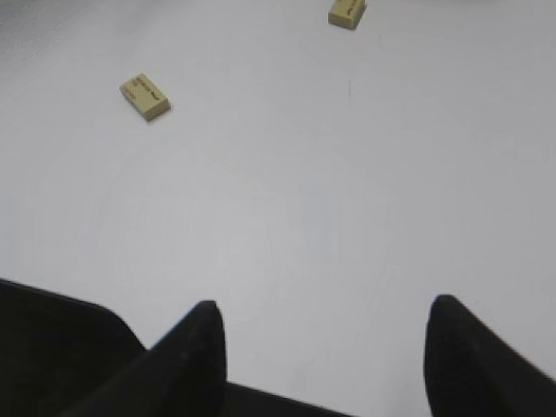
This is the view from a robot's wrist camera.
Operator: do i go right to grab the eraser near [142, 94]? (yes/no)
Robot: No.
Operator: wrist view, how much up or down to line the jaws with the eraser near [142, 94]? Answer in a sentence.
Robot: In the gripper frame, the eraser near [142, 94]'s up/down displacement from the approach line is 0.6 centimetres up.
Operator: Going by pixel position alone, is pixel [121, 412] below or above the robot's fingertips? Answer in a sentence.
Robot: Pixel [121, 412] appears below the robot's fingertips in the image.
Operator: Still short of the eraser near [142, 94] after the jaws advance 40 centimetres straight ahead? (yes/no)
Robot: No.
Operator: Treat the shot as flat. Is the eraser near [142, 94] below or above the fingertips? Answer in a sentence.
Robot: The eraser near [142, 94] appears above the fingertips in the shot.
